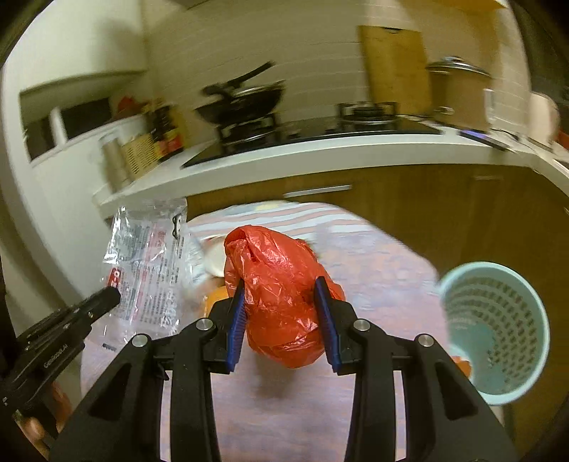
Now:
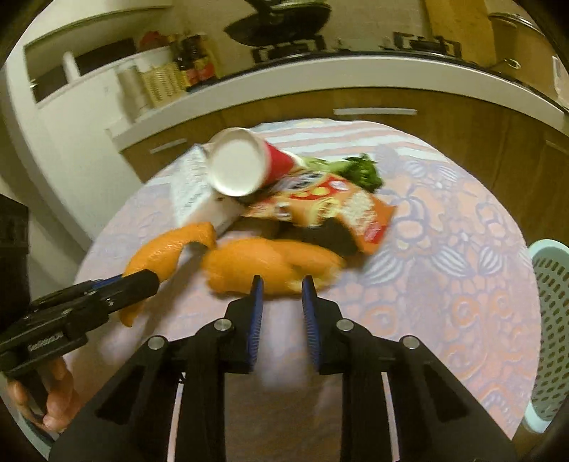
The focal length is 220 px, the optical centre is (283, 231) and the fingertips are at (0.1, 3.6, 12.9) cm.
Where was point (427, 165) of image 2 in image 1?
[352, 237]
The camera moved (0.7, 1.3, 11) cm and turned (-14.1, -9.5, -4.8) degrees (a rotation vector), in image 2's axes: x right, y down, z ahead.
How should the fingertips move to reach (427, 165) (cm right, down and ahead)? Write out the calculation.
Same point in image 1: (352, 237)
Lens distortion: too large to triangulate
Depth by eye ≈ 19.4 cm
Right of the camera ≈ 15.7 cm
Down from the camera ≈ -7.1 cm
From the fingertips = (right, down, depth) − fingertips = (15.7, -7.1, 19.4) − (0.1, 3.6, 12.9) = (15.6, -10.7, 6.5) cm
Would closing now pinch that exact spot? no
